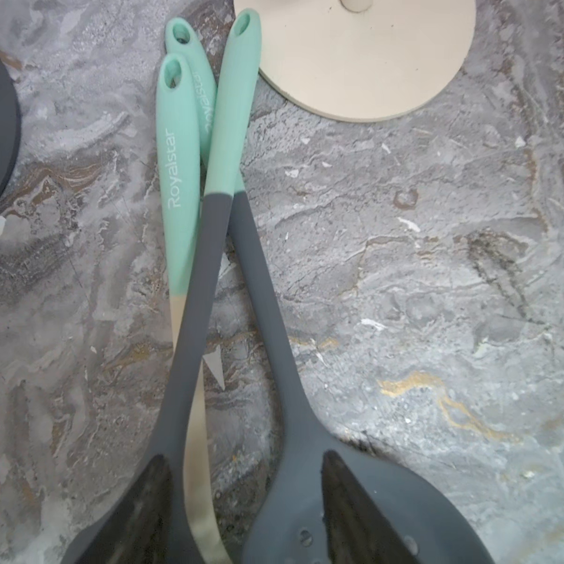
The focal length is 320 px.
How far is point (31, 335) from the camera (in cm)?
15.8
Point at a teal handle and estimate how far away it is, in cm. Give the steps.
Location: (175, 108)
Edges: (159, 175), (199, 173)
Span in pixels = √((199 - 159)² + (175 - 173)²) = 40 px
Real span ≈ 1.9 cm
Depth = focal length × real span / span in pixels = 320 × 1.9 / 40 = 15.2 cm
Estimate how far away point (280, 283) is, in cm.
16.4
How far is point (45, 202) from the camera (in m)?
0.17
